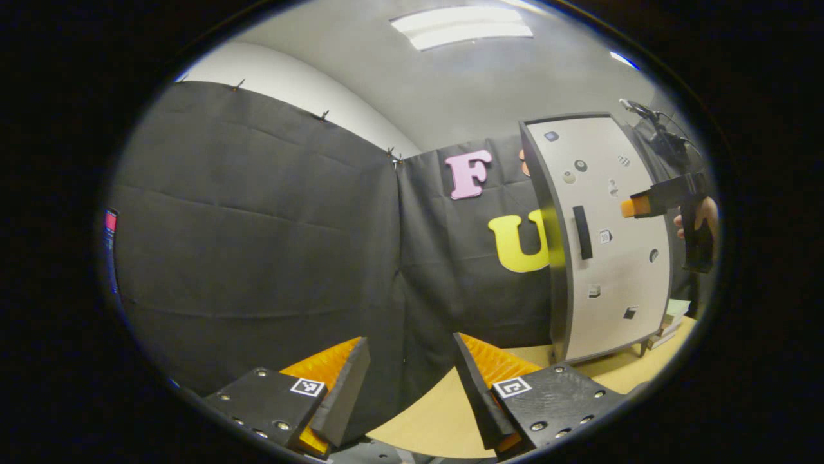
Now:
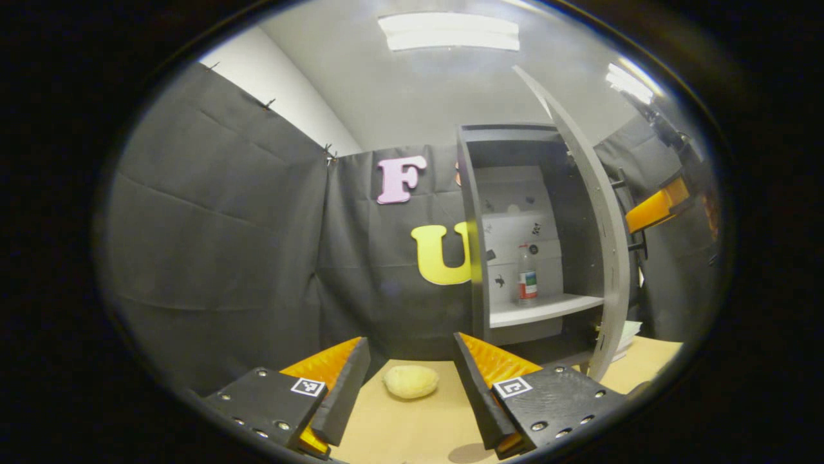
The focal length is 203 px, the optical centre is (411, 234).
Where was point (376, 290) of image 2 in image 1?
[459, 282]
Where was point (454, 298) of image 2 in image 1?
[534, 284]
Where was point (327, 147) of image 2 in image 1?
[390, 150]
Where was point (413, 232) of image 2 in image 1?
[490, 223]
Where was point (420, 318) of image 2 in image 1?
[501, 306]
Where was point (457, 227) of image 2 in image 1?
[531, 215]
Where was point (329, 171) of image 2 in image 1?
[398, 173]
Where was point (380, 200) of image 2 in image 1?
[453, 196]
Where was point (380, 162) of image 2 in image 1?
[446, 160]
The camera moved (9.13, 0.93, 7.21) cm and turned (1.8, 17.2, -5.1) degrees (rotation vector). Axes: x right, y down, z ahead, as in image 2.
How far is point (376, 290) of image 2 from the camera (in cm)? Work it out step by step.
In image 1: (459, 282)
Lens distortion: too large to triangulate
Estimated depth ~ 96.3 cm
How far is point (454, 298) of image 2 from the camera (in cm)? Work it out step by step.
In image 1: (534, 284)
Lens distortion: too large to triangulate
Estimated depth ~ 89.5 cm
